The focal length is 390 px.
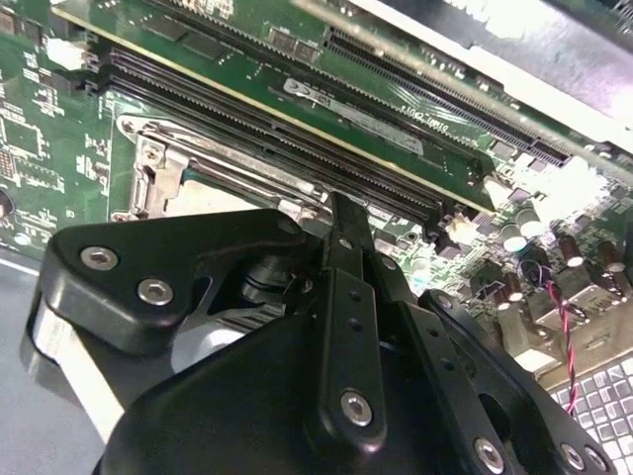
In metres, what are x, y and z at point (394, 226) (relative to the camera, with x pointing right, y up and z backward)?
(0.035, 0.004, -0.173)

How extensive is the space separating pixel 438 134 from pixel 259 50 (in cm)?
6.7

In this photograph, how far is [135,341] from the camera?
68 millimetres

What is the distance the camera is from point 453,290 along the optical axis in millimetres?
194

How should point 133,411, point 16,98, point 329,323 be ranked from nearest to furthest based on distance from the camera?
point 133,411
point 329,323
point 16,98

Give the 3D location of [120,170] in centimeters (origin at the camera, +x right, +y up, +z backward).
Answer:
(-8.7, 2.9, -17.4)

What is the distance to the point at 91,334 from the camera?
0.069 metres

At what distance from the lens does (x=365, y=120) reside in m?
0.125

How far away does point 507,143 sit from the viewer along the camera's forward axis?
0.454 feet

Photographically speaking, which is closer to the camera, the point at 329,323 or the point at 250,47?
the point at 329,323

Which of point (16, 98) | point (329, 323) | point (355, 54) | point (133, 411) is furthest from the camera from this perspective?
point (16, 98)

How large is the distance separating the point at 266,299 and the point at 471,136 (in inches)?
3.61

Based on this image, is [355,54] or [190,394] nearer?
[190,394]

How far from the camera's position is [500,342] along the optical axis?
187 millimetres

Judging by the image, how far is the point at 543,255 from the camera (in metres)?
0.164

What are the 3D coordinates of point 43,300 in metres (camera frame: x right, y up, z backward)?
(-0.050, -0.012, -0.071)

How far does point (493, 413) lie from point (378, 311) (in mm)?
37

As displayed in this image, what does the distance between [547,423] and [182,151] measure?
14.7cm

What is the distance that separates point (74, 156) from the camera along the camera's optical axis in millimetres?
172

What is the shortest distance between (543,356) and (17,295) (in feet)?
0.890

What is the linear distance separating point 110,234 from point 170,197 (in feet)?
0.316

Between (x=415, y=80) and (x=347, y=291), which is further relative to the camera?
(x=415, y=80)

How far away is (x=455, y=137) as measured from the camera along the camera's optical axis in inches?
5.53
